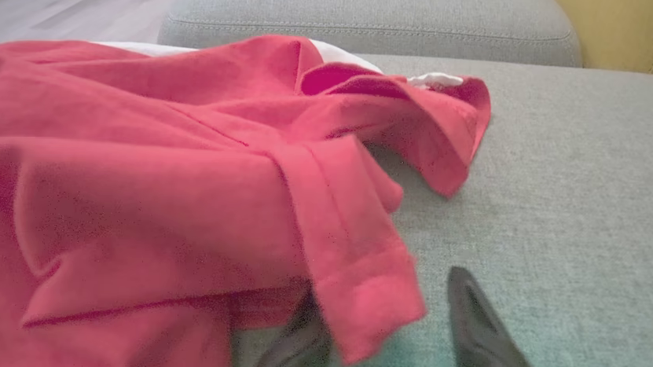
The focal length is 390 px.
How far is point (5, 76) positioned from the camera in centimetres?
13.0

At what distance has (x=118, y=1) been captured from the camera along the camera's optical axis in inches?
72.35

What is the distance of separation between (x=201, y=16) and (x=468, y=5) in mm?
324

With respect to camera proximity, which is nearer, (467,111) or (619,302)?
(619,302)

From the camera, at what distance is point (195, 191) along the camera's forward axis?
90 millimetres

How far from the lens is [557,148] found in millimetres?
190

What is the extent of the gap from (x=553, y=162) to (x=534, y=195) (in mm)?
32

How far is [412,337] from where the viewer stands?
11.2 centimetres

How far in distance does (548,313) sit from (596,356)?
0.062 ft

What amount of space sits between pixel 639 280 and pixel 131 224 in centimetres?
16.2

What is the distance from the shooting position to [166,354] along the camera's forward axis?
9.5 centimetres

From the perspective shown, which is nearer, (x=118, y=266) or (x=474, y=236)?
(x=118, y=266)

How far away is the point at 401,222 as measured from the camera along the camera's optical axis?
0.151m

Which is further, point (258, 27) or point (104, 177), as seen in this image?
point (258, 27)

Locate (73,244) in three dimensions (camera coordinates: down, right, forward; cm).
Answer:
(1.4, -5.5, 9.3)

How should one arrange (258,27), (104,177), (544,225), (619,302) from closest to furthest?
1. (104,177)
2. (619,302)
3. (544,225)
4. (258,27)

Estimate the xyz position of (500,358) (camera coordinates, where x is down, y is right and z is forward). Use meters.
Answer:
(0.034, 0.034, 0.068)

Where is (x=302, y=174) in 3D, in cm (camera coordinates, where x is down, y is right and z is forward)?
(-0.2, -0.5, 8.8)

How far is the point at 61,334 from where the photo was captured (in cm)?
9.1

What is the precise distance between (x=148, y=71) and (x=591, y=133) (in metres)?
0.226

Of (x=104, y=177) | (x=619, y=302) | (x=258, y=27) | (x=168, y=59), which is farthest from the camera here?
(x=258, y=27)

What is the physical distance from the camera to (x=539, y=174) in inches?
6.83

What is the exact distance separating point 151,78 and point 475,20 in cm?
41.4
